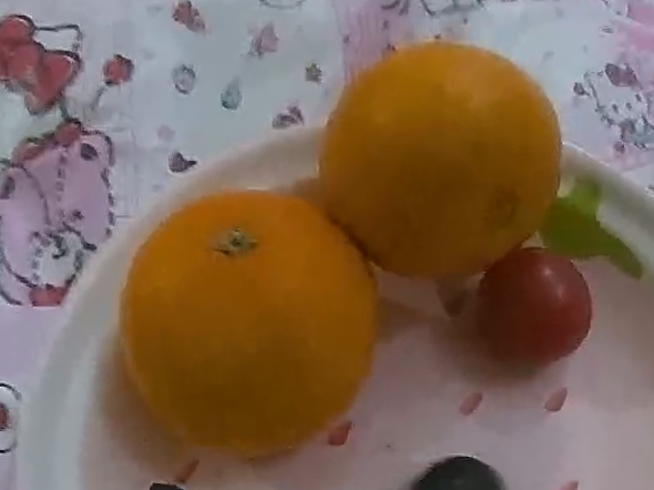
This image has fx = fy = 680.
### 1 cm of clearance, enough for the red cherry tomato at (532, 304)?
Nope

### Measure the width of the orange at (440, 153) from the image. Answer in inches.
2.3 in or so.

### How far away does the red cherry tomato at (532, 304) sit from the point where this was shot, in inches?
That's 7.0 in.

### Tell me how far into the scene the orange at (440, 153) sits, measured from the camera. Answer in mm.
Close to 152 mm.

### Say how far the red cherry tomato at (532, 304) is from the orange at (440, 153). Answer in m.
Best guess: 0.049 m.

